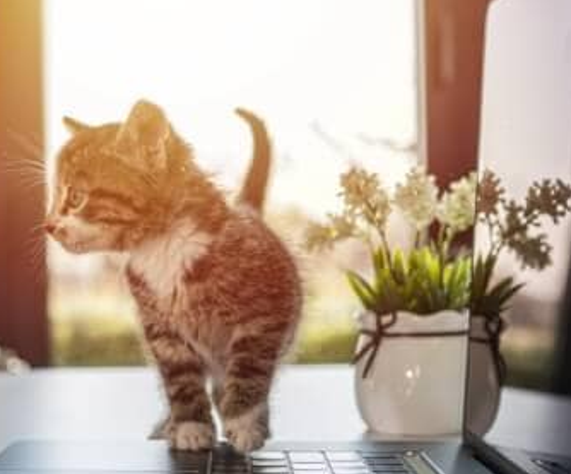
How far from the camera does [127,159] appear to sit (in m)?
0.82

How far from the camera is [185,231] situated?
2.66ft

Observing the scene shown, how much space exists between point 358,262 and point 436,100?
4.41ft

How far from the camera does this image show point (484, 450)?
740 millimetres

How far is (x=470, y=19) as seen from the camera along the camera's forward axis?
233cm

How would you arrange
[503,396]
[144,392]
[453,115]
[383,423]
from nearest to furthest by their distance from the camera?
[503,396] → [383,423] → [144,392] → [453,115]

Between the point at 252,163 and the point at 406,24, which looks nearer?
the point at 252,163

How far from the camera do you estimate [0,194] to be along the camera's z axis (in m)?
2.35

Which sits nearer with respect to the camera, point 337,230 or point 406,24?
point 337,230

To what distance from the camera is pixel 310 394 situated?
125cm

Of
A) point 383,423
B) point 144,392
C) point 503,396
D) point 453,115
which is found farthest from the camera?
point 453,115

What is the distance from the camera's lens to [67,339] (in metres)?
2.39

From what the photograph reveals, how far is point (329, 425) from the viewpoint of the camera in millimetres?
1000

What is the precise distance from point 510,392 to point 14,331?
70.0 inches

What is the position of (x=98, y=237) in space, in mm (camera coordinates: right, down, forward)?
(-126, 0, 823)

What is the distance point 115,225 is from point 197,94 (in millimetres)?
1544

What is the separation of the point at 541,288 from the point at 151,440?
0.32m

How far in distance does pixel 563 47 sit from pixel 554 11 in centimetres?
4

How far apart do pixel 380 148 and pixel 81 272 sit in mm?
619

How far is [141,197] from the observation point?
0.81 meters

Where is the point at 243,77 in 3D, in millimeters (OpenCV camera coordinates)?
(-81, -309, 2351)

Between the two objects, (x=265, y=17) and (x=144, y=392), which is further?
(x=265, y=17)

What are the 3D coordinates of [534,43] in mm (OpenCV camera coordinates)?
(155, -120, 740)
